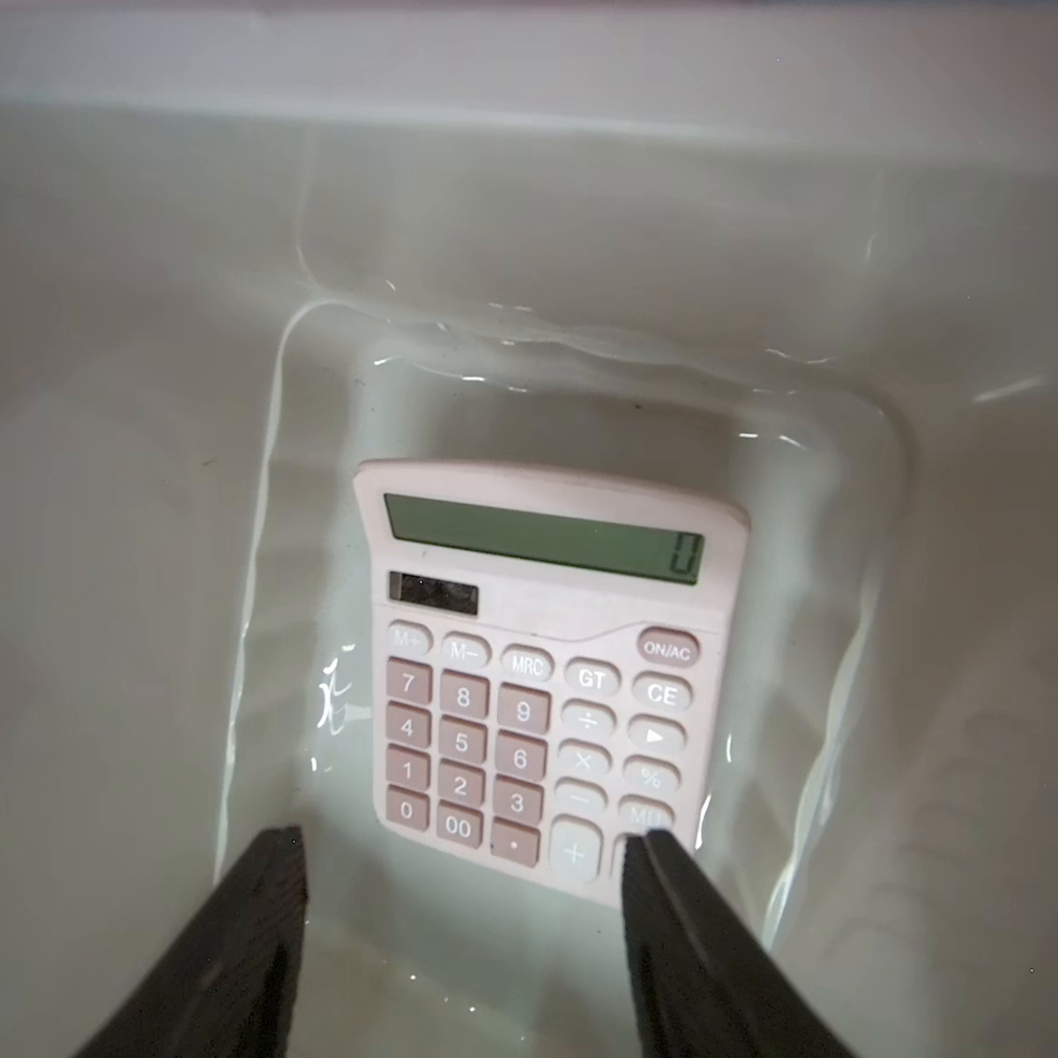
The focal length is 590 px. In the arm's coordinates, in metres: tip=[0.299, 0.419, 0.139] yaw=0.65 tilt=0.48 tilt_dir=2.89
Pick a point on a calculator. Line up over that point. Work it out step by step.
Calculator: pixel (553, 585)
Going straight down, the gripper lands at: (575, 671)
Error right in the image ≈ -0.006 m
Error up in the image ≈ 0.026 m
Image right, in the arm's axes = (cos(yaw), sin(yaw)) = (cos(0.65), sin(0.65)) = (0.796, 0.605)
Image up, in the arm's axes = (-sin(yaw), cos(yaw)) = (-0.605, 0.796)
Move = error right × image right + error up × image up = -0.006 × (0.796, 0.605) + 0.026 × (-0.605, 0.796) = (-0.021, 0.017) m
Goal = tip + move = (0.299, 0.419) + (-0.021, 0.017) = (0.278, 0.436) m
Length of the move = √((-0.021)² + 0.017²) = 0.027 m
Lined up before the move (within 0.02 m)? 0.027 ≥ 0.02, so no
